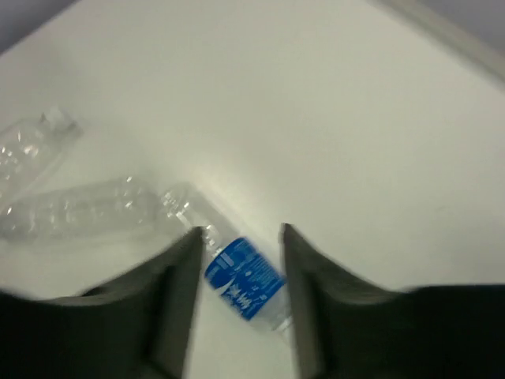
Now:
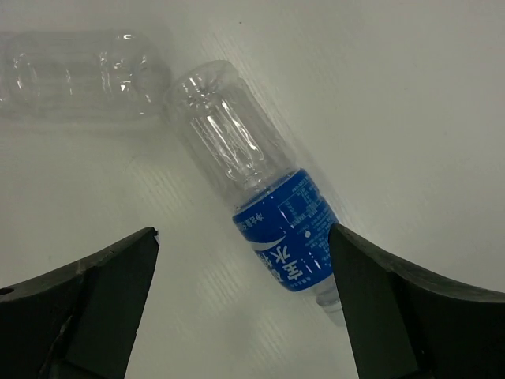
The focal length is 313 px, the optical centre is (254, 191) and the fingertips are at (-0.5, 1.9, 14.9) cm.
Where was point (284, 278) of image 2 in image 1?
[240, 310]
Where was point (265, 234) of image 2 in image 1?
[221, 279]
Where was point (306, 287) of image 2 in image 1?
[256, 310]
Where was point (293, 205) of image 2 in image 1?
[236, 256]
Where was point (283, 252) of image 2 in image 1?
[235, 289]
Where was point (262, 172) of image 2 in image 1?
[218, 241]
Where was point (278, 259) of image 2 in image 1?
[233, 295]
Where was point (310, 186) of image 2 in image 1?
[247, 244]
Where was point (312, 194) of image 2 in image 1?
[248, 249]
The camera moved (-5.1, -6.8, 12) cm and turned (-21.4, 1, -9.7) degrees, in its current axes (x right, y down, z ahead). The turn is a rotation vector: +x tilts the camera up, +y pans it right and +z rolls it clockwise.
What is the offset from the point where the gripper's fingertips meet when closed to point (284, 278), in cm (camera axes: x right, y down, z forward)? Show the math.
In image 1: (240, 310)
Lens distortion: small
With the camera's turn undone = (240, 310) rotated by (21.4, -1, 9.7) degrees = (227, 184)
Shift in y = 184 - 278 = -94 px
Pixels from centre = 184 - 191 = -7 px
Depth = (focal length * move down - pixels from centre * move ahead) / shift = (313 * (-6.8) - (-7) * 12) / (-94) = (-2128.4 - (-84)) / (-94) = -2044.4 / (-94) = 21.7 cm
Right of the camera = (x - centre x) * depth / focal length = (284 - 254) * 21.7 / 313 = 2.1 cm
Down from the camera = (y - centre y) * depth / focal length = (278 - 191) * 21.7 / 313 = 6.0 cm
From the fingertips = (right, down, depth) - fingertips = (2.1, 6.0, 21.7) - (-0.5, 1.9, 14.9) = (2.6, 4.1, 6.8) cm
Between the fingers? no
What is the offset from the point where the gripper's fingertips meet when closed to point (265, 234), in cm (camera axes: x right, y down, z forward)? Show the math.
In image 1: (221, 279)
Lens distortion: small
With the camera's turn undone = (221, 279) rotated by (21.4, -1, 9.7) degrees = (212, 153)
Shift in y = 153 - 234 = -81 px
Pixels from centre = 153 - 191 = -38 px
Depth = (focal length * move down - pixels from centre * move ahead) / shift = (313 * (-6.8) - (-38) * 12) / (-81) = (-2128.4 - (-456)) / (-81) = -1672.4 / (-81) = 20.6 cm
Right of the camera = (x - centre x) * depth / focal length = (265 - 254) * 20.6 / 313 = 0.7 cm
Down from the camera = (y - centre y) * depth / focal length = (234 - 191) * 20.6 / 313 = 2.8 cm
From the fingertips = (right, down, depth) - fingertips = (0.7, 2.8, 20.6) - (-0.5, 1.9, 14.9) = (1.2, 0.9, 5.7) cm
Between the fingers? no
